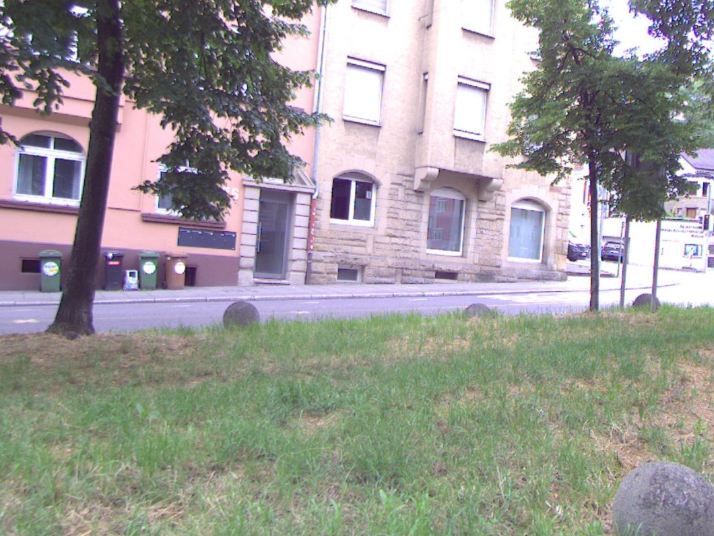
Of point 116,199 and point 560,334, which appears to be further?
point 116,199

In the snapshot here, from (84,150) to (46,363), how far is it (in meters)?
2.49

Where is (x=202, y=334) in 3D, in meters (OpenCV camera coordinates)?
(-2.00, 0.83, 8.79)

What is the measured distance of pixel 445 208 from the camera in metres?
22.1

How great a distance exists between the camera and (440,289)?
60.6 ft

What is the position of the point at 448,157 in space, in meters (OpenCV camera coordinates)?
(2.84, -3.28, 20.32)

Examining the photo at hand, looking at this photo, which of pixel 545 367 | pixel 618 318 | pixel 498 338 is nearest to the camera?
pixel 545 367

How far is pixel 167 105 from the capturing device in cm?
650

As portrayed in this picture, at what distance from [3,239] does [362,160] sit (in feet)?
31.4

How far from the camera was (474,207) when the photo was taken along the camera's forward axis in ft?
71.4

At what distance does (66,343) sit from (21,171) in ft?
36.2

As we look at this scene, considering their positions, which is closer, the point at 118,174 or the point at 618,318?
the point at 618,318

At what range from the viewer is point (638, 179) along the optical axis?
34.1 ft

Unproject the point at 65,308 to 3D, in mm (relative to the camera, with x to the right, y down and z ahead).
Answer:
(-3101, 415, 7294)

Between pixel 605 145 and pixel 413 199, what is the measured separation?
36.2 feet

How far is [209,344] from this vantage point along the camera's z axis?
7198 millimetres

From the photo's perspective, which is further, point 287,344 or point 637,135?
point 637,135

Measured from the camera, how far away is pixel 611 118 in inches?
383

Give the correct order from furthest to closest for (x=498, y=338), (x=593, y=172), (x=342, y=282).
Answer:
(x=342, y=282) → (x=593, y=172) → (x=498, y=338)

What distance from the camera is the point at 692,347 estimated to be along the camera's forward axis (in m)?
7.52

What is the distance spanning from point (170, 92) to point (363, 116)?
14543 millimetres

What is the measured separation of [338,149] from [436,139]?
120 inches

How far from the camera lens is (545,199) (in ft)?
76.1
